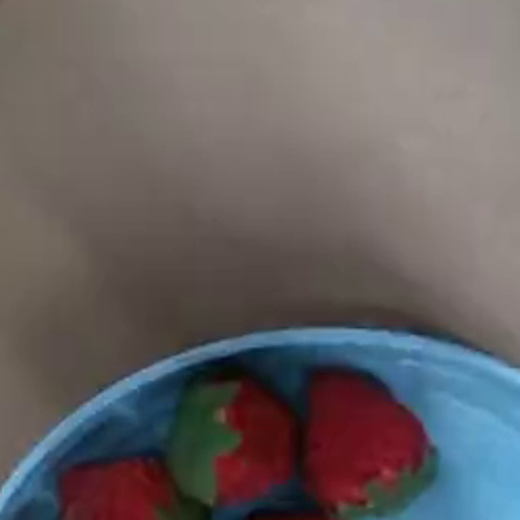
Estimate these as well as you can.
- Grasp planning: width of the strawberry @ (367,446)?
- Around 0.028 m across.
